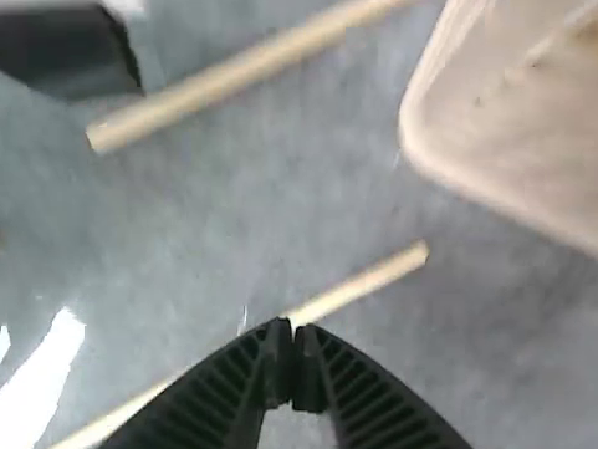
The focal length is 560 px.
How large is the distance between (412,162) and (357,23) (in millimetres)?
51

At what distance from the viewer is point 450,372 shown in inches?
7.48

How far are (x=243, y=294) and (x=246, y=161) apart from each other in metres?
0.05

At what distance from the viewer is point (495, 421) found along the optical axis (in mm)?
188

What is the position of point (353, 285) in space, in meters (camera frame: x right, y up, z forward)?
(0.019, -0.021, 0.192)

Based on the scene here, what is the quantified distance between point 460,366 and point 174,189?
0.12m

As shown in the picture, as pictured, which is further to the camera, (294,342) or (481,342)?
(481,342)

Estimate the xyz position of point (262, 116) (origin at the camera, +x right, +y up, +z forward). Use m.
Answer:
(-0.012, 0.037, 0.195)

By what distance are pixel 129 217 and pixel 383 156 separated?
0.09m

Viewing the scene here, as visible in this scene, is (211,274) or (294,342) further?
(211,274)

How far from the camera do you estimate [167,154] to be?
196mm

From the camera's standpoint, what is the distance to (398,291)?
0.629 feet

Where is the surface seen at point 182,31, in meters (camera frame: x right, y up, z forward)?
(-0.039, 0.065, 0.196)

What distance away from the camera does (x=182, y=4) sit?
0.20 metres

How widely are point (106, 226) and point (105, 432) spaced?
0.228 ft

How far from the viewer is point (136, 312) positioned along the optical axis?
0.20 meters

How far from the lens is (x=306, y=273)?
0.19 meters

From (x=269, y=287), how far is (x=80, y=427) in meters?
0.08

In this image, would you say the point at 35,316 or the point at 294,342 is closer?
the point at 294,342

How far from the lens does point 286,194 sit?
194 millimetres

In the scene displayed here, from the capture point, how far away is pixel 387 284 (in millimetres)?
192
